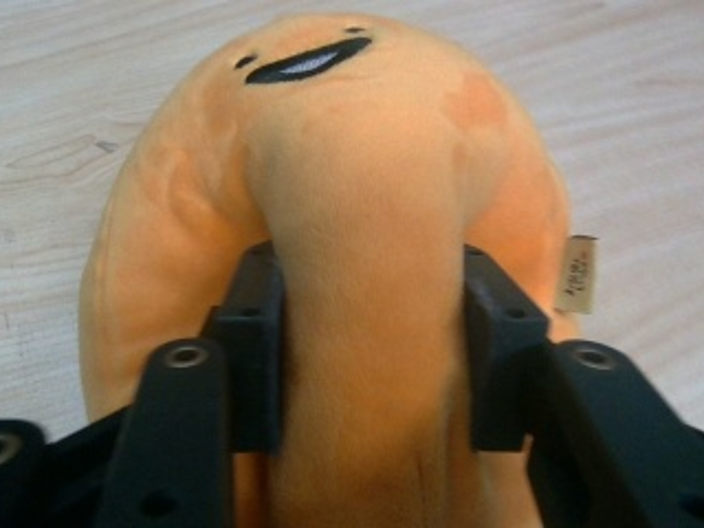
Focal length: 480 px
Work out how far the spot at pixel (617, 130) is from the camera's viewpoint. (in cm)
Roughly 22.4 cm from the viewpoint.

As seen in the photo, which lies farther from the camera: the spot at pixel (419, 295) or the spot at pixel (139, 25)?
The farther one is the spot at pixel (139, 25).

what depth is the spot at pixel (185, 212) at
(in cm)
Estimated at 10.9 cm.

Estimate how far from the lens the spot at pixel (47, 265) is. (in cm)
Depth: 17.1 cm.

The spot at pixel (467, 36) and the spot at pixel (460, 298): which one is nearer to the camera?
Should be the spot at pixel (460, 298).

